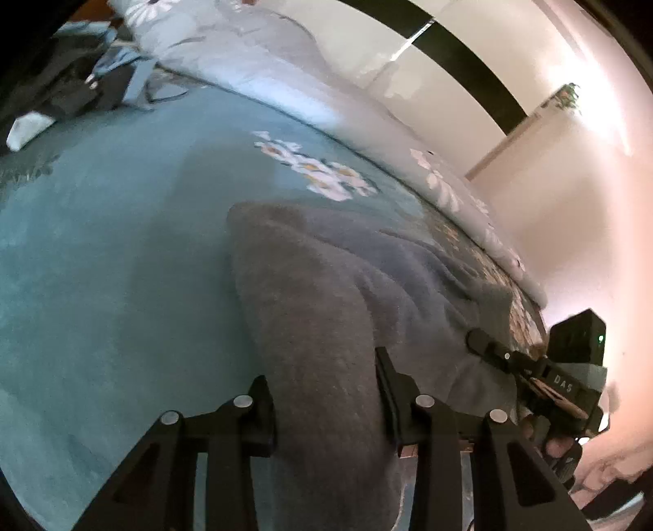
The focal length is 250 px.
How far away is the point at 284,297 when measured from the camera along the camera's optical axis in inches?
4.13

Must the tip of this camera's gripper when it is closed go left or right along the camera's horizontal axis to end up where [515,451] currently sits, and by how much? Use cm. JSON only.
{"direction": "right", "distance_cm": 5.6}

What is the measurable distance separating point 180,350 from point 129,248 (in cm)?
9.3

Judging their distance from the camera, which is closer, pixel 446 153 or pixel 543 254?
pixel 446 153

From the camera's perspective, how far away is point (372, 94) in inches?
52.04

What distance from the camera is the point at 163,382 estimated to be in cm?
12.2

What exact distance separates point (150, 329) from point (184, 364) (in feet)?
0.110

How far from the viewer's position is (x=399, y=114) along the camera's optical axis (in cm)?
141.6

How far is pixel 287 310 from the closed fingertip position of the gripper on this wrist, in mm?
43

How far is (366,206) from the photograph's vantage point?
383mm

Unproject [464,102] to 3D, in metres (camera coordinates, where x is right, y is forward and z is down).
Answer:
(0.954, 1.232, -1.316)

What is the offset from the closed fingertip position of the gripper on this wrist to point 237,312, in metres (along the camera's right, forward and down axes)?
(-0.070, 0.048, -0.016)

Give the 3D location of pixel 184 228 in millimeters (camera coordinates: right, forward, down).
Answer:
(-127, 187, -50)

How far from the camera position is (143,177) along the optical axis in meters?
0.183

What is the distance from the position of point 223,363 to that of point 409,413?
126mm

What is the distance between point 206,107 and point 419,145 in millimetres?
860

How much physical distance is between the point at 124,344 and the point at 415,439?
16.7 centimetres

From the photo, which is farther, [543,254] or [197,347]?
[543,254]

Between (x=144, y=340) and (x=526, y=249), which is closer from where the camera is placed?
(x=144, y=340)

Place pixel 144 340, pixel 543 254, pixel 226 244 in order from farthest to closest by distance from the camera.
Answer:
pixel 543 254 → pixel 226 244 → pixel 144 340

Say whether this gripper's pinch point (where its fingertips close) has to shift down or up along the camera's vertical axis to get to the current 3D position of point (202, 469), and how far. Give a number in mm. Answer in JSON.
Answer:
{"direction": "down", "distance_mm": 68}

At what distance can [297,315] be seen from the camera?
0.324 ft

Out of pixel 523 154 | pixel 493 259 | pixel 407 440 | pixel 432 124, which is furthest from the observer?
pixel 523 154

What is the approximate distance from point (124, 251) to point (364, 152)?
50.2 centimetres

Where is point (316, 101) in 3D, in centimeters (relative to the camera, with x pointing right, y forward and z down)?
(-3.1, 43.7, -40.4)

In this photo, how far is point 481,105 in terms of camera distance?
1.212 m

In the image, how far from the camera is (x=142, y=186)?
0.584ft
